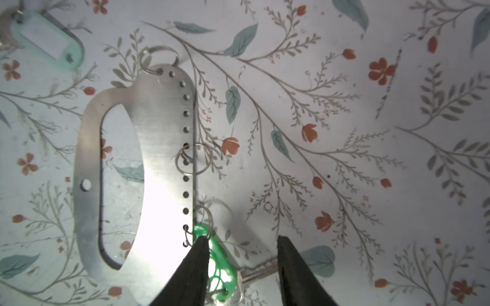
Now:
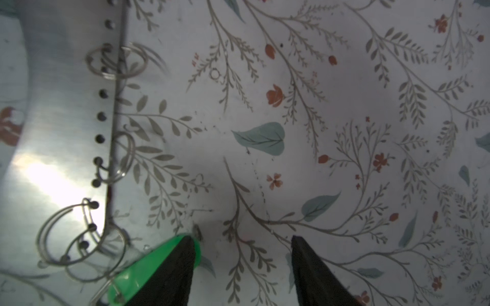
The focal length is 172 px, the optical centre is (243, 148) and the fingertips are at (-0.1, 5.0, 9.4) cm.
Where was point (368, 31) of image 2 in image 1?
[430, 148]
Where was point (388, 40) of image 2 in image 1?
[459, 154]
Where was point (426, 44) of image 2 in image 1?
out of view
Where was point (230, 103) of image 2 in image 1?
[281, 230]
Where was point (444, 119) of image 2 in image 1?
out of view
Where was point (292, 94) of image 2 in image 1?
[341, 219]
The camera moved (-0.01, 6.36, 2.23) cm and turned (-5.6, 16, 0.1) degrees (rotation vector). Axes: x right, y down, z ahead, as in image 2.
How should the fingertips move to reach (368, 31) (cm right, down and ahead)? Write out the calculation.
Match in image 1: (430, 148)
Lens distortion: small
Without the rotation = (430, 148) rotated by (5.6, -16, -0.1) degrees = (348, 133)
Disparity in y = 133 - 31 = 102 px
Pixels from centre = 133 - 148 = -15 px
Depth = (focal length * move down - pixels from centre * move ahead) / disparity = (172 * 6.36 - (-15) * 2.23) / 102 = (1093.92 - (-33.45)) / 102 = 1127.37 / 102 = 11.1 cm
Right of the camera: about 8.2 cm
Down from the camera: about -7.1 cm
Offset = (right, down, depth) - fingertips = (8.2, -7.1, 11.1) - (-0.1, 5.0, 9.4) = (8.3, -12.1, 1.7) cm
Would the fingertips close on that exact spot? no
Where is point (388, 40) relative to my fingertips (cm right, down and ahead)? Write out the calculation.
Match in image 1: (459, 154)
Lens distortion: small
Without the rotation = (459, 154) rotated by (5.6, -16, -0.1) degrees = (366, 137)
Disparity in y = 137 - 40 = 97 px
Pixels from centre = 137 - 148 = -11 px
Depth = (focal length * move down - pixels from centre * move ahead) / disparity = (172 * 6.36 - (-11) * 2.23) / 97 = (1093.92 - (-24.53)) / 97 = 1118.45 / 97 = 11.5 cm
Right of the camera: about 9.8 cm
Down from the camera: about -6.8 cm
Offset = (right, down, depth) - fingertips = (9.8, -6.8, 11.5) - (-0.1, 5.0, 9.4) = (9.9, -11.8, 2.1) cm
Would the fingertips close on that exact spot? no
